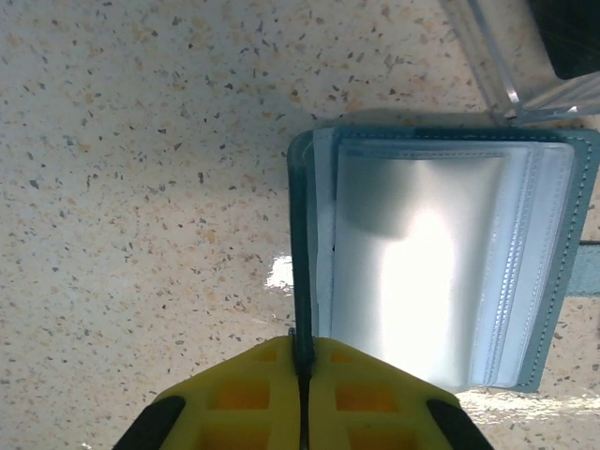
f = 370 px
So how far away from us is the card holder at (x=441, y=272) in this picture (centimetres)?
13 cm
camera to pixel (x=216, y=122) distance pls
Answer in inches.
5 in
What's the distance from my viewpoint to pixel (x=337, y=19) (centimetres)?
12 cm
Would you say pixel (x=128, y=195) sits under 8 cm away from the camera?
nope
